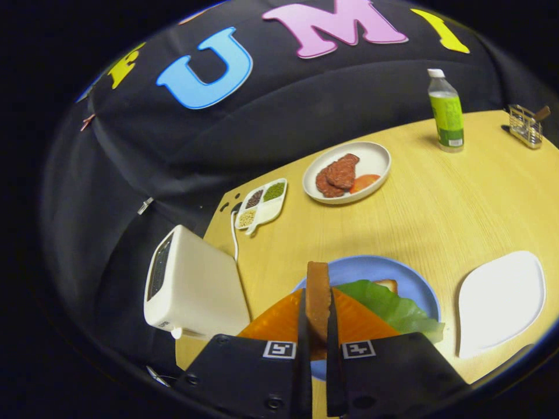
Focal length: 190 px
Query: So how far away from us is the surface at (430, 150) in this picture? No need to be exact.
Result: Roughly 12 in from the viewpoint.
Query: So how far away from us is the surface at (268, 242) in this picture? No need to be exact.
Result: Roughly 15 in from the viewpoint.
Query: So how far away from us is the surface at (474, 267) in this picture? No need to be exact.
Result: Roughly 5 in from the viewpoint.
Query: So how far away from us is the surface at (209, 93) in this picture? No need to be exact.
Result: Roughly 18 in from the viewpoint.
